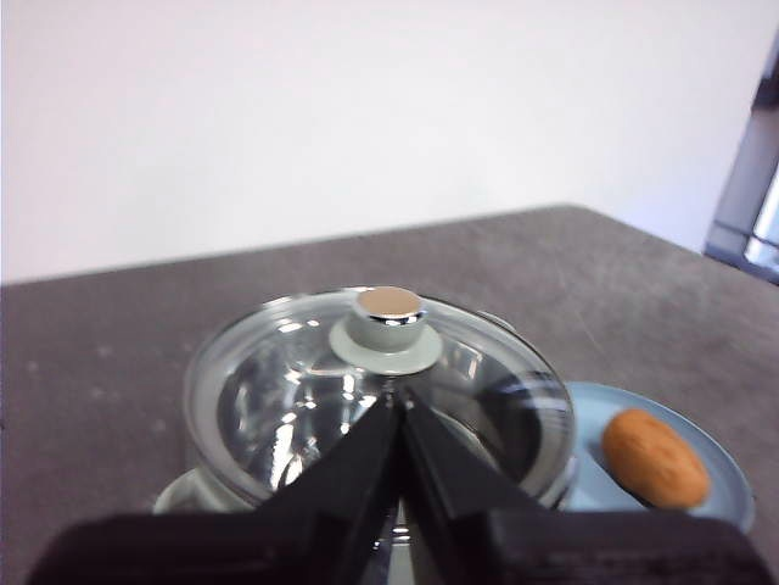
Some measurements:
[request] Could you tell me whether the potato at pixel [655, 458] would fit into a gap 1.2 inches wide?
[A] No
[B] Yes
[reply] [A]
[request] How far from the potato at pixel [655, 458] is the plate at pixel [717, 458]?
[A] 2.2 inches
[B] 3.8 inches
[reply] [B]
